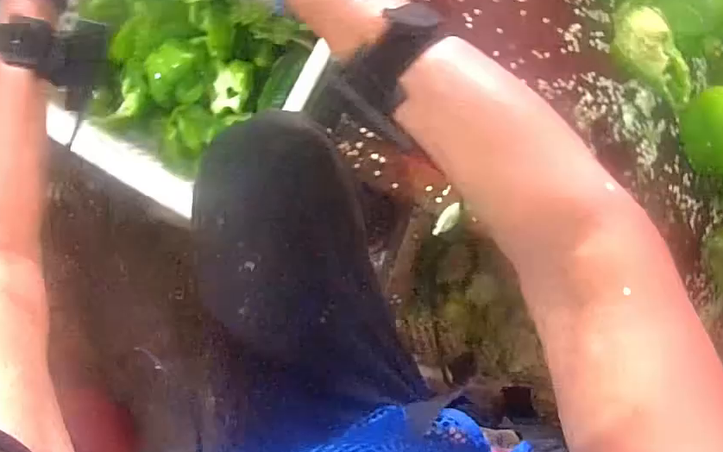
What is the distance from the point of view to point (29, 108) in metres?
0.312

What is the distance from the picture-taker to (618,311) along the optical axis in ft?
0.669

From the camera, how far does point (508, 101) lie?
236mm

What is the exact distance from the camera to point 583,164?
226 mm

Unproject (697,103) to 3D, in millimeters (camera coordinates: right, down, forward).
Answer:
(291, -95, 382)

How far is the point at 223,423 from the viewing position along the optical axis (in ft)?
1.256

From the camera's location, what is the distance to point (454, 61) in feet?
0.812

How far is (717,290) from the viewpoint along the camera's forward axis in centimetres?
43.1

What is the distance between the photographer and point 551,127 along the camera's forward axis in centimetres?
23.3

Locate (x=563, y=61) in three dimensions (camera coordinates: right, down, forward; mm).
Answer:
(171, -134, 407)

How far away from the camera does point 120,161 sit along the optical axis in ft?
1.706
